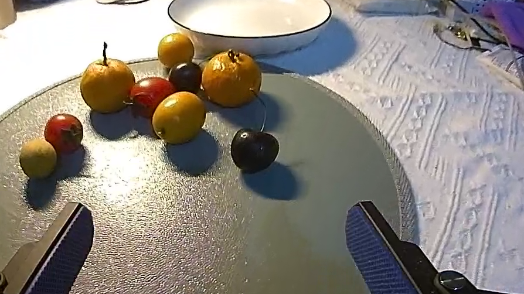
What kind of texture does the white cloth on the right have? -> A raised, knit-like pattern
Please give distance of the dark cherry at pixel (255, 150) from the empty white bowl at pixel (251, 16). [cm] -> 24.7
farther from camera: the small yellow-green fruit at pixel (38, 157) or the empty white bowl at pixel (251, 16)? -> empty white bowl
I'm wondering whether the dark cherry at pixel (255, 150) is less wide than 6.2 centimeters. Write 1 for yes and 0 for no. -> 1
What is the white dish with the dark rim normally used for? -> It is normally used for holding or serving food.
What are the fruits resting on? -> A round grey mat
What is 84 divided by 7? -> 12
